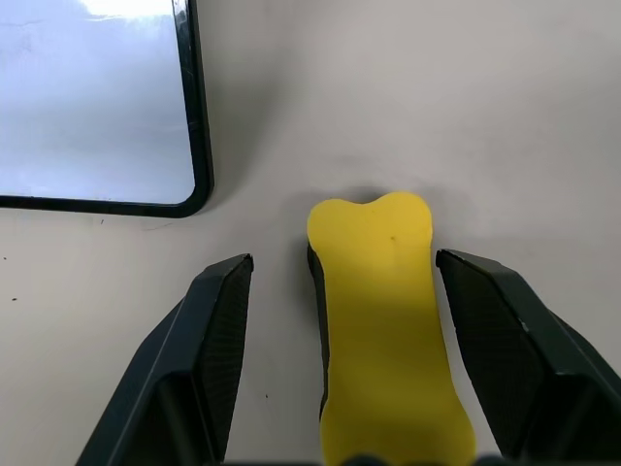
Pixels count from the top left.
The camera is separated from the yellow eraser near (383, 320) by 3.8 inches.
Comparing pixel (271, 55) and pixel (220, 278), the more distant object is pixel (271, 55).
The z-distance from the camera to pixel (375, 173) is 4.9 inches.
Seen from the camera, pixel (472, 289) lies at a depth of 3.4 inches.
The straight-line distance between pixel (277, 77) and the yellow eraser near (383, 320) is 3.1 inches.
